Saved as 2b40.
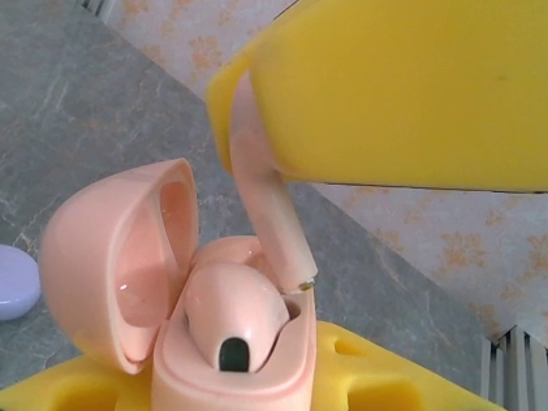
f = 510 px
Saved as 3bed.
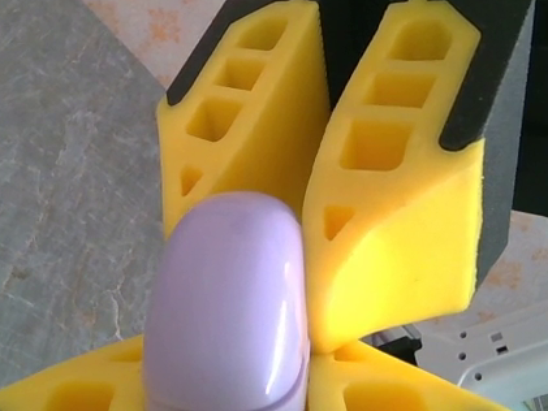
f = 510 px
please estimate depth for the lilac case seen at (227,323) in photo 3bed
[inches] 2.3 inches
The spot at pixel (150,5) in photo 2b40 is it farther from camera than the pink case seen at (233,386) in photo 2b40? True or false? true
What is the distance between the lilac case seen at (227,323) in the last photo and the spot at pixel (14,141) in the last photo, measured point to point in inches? 17.4 inches
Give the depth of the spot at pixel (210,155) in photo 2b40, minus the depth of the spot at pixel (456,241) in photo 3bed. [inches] 18.9 inches
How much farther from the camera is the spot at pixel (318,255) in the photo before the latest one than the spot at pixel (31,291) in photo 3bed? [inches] 6.2 inches
